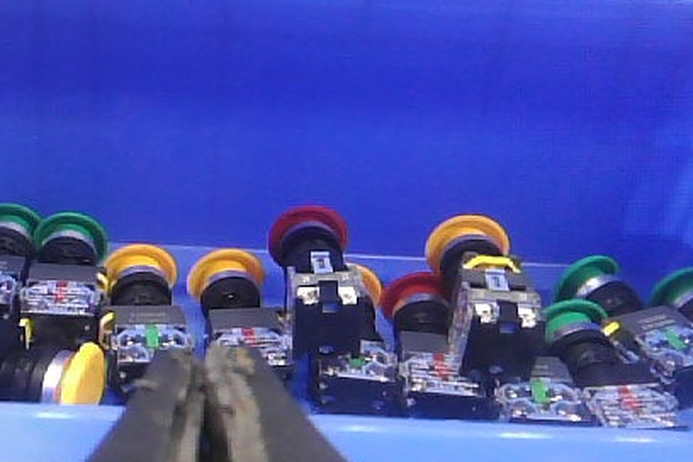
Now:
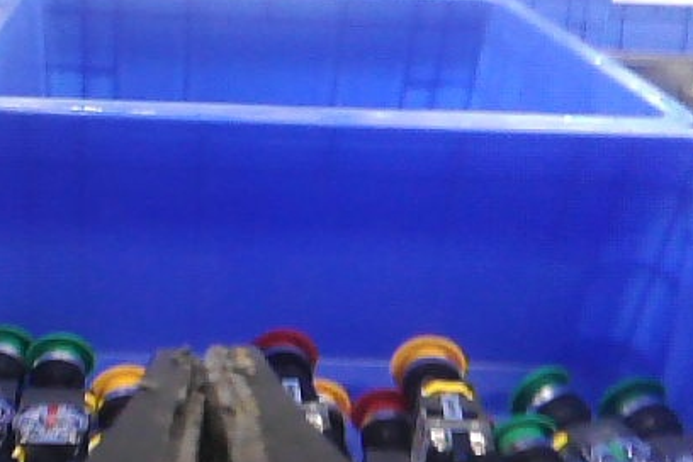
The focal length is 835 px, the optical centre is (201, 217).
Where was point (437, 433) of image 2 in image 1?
[481, 305]
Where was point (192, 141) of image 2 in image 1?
[216, 0]
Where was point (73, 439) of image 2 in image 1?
[84, 312]
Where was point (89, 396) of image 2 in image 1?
[101, 276]
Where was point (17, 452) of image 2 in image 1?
[24, 322]
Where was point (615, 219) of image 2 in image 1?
[674, 97]
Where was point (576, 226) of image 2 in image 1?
[631, 104]
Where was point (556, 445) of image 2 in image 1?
[606, 331]
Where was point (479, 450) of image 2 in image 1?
[528, 322]
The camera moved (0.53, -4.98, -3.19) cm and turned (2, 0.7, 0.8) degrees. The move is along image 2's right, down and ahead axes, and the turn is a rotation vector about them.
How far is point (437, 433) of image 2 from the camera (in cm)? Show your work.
Same point in image 1: (481, 305)
Lens distortion: small
Without the rotation = (481, 305) rotated by (-2, -0.7, -0.8) degrees = (472, 330)
Parallax in y = 330 - 433 = -103 px
Pixels from centre = 330 - 217 = 113 px
Depth = (focal length * move down - pixels from centre * move ahead) / parallax = (835 * (-4.98) - 113 * (-3.19)) / (-103) = (-4158.3 - (-360.47)) / (-103) = -3797.83 / (-103) = 36.9 cm
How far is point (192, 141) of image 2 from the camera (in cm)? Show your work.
Same point in image 1: (216, 0)
Lens distortion: small
Without the rotation = (216, 0) rotated by (-2, -0.7, -0.8) degrees = (203, 31)
Parallax in y = 31 - 141 = -110 px
Pixels from centre = 31 - 217 = -186 px
Depth = (focal length * move down - pixels from centre * move ahead) / parallax = (835 * (-4.98) - (-186) * (-3.19)) / (-110) = (-4158.3 - 593.34) / (-110) = -4751.64 / (-110) = 43.2 cm
